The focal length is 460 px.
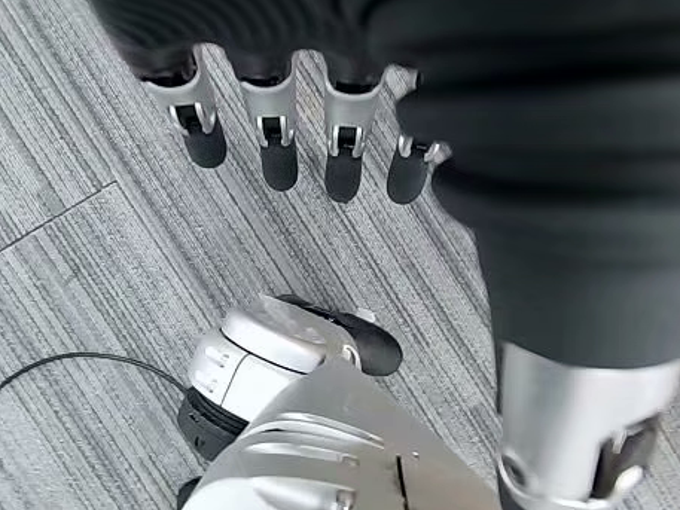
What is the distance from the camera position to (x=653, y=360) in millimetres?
66

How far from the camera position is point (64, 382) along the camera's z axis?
551 millimetres

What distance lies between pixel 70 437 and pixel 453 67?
649 mm

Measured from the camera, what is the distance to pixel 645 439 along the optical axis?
0.072 meters

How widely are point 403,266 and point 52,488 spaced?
532 mm

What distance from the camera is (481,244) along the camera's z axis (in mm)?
71

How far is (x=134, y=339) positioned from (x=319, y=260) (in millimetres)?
258

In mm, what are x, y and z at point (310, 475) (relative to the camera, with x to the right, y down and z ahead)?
(-8, 59, 117)

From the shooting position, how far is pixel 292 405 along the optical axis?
0.588ft

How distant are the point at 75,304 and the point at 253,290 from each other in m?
0.226

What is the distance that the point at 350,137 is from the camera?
0.591ft

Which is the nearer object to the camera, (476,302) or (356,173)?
(356,173)

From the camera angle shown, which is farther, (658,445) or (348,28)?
(658,445)

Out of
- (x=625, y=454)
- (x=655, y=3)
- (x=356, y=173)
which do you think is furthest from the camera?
(x=356, y=173)

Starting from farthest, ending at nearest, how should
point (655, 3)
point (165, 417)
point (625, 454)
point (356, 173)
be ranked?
1. point (165, 417)
2. point (356, 173)
3. point (625, 454)
4. point (655, 3)

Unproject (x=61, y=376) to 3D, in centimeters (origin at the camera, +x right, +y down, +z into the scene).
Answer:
(-35.3, 15.4, 55.1)

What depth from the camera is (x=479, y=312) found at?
24.31 inches

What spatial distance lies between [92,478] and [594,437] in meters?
0.639

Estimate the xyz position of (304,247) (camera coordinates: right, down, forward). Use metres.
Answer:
(-0.047, -0.009, 0.605)

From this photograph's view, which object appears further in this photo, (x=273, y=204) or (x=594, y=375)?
(x=273, y=204)

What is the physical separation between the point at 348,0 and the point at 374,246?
54.7cm

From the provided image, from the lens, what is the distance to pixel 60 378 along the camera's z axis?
0.551 m

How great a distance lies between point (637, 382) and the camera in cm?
6.8
